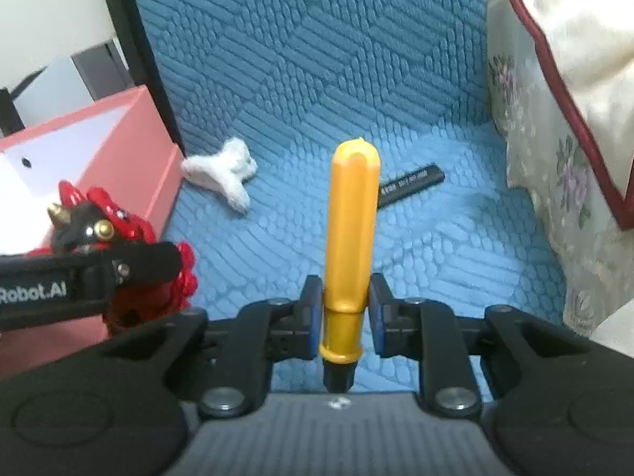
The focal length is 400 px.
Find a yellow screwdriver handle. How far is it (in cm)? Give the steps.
Position in the image: (351, 233)
Endpoints: (325, 264), (371, 267)
Size in pixels = √((371 − 325)² + (267 − 264)²) = 46 px
Real size ≈ 1.5 cm
Distance from the camera = focal length × real size / size in pixels = 400 × 1.5 / 46 = 13.0 cm
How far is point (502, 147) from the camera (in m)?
0.394
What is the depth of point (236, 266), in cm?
34.4
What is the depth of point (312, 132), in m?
0.435
